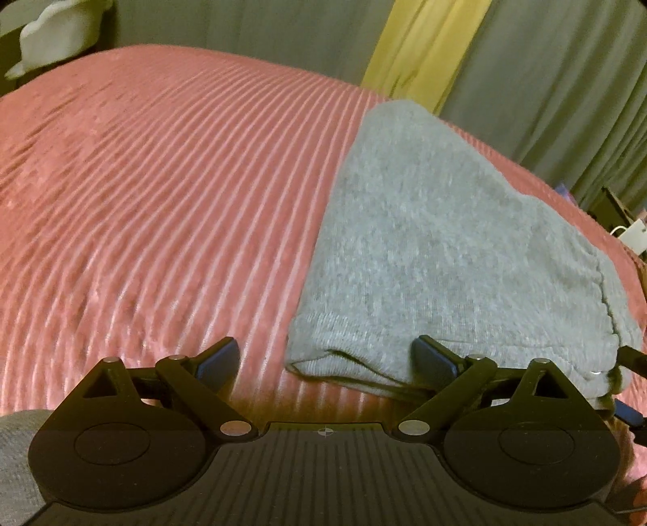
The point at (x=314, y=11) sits 77.1 cm from the camera.
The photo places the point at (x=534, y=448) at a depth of 4.3 cm.
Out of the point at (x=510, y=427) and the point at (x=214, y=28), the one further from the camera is the point at (x=214, y=28).
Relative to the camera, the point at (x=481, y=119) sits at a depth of 99.9 cm.
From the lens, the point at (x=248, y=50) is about 91.3 cm away.
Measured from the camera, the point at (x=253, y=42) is 88.6 cm away.
